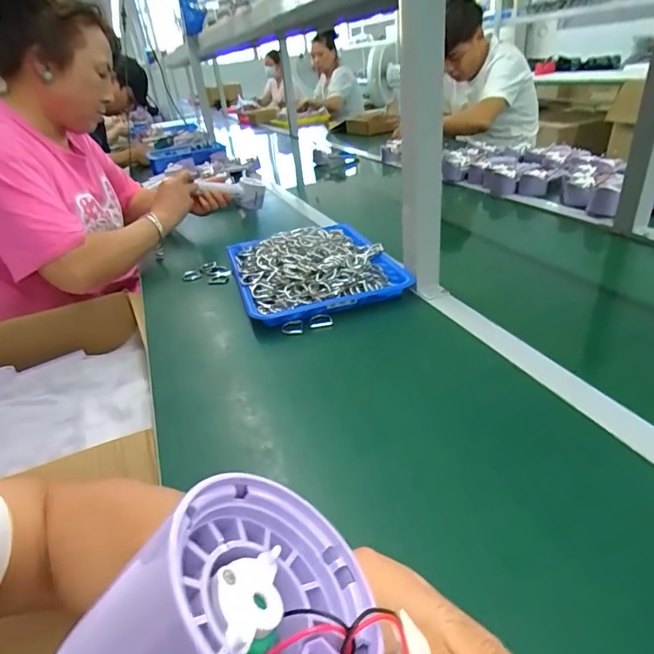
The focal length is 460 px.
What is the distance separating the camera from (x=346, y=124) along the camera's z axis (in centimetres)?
227.7

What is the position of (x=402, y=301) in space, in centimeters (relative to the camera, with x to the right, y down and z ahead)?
(11.4, -3.9, 69.2)

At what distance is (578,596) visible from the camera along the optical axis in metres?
0.320

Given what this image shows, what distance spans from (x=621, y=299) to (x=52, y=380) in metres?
0.986

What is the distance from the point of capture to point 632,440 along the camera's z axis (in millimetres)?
430

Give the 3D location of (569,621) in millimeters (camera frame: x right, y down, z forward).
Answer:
(165, 201, 312)

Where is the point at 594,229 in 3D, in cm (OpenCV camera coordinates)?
(55.0, -20.0, 94.1)

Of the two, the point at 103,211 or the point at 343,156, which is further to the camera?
the point at 343,156

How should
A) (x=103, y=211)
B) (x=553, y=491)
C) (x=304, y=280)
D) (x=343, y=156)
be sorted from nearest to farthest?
(x=553, y=491)
(x=304, y=280)
(x=103, y=211)
(x=343, y=156)

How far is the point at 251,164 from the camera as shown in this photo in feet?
5.470

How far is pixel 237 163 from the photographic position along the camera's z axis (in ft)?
5.391

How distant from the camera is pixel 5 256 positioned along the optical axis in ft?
2.651

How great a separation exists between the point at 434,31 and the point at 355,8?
82.5 cm

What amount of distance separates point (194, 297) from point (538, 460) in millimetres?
597

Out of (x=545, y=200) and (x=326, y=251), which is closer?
(x=326, y=251)

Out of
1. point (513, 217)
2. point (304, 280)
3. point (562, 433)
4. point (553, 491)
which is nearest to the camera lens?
point (553, 491)

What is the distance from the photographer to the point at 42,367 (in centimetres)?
84.3

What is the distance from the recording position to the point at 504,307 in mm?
961

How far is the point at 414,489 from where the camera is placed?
466 millimetres

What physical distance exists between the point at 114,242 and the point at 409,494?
2.354 ft

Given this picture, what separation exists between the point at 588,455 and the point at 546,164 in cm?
100.4

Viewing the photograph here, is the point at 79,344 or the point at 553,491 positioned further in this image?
the point at 79,344

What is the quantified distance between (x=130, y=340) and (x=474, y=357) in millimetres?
674
